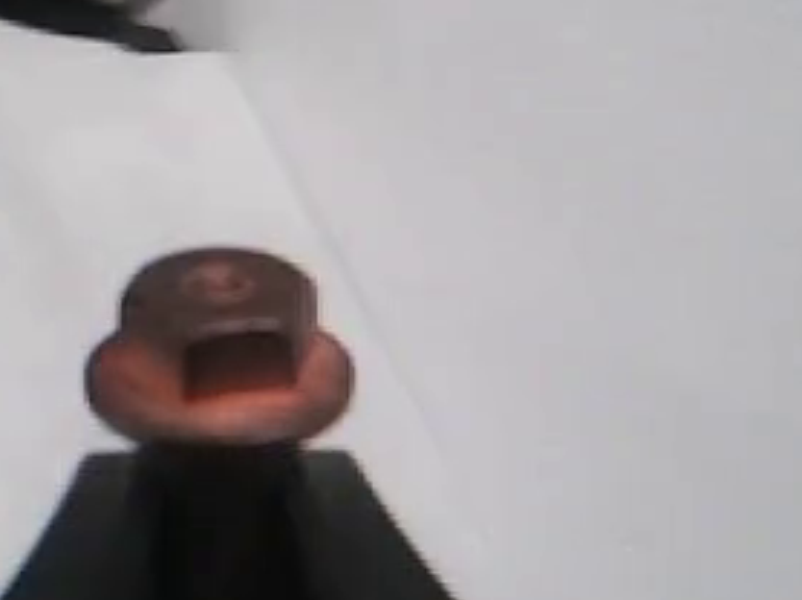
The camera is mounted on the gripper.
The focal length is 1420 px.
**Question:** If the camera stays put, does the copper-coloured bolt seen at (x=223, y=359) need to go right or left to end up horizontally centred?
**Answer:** Right

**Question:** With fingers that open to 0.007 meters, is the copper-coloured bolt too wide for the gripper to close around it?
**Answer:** Yes

